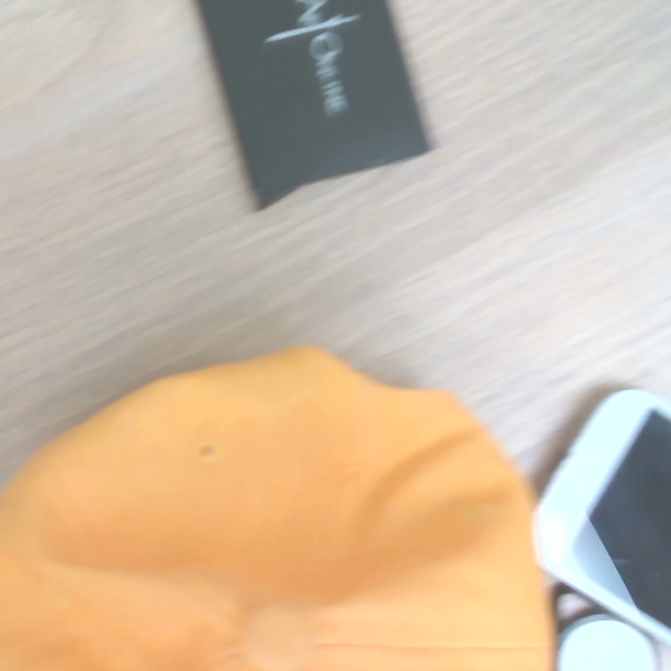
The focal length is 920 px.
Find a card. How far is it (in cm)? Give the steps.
Position in the image: (309, 83)
Edges: (225, 100), (400, 49)
Size in pixels = √((400 − 225)² + (100 − 49)²) = 182 px
Actual size ≈ 5.8 cm
Depth = focal length × actual size / size in pixels = 920 × 5.8 / 182 = 29.3 cm
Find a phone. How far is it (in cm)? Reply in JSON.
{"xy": [648, 531], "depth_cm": 29.7}
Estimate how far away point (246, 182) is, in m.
0.304
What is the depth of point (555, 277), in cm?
30.5
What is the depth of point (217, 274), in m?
0.304
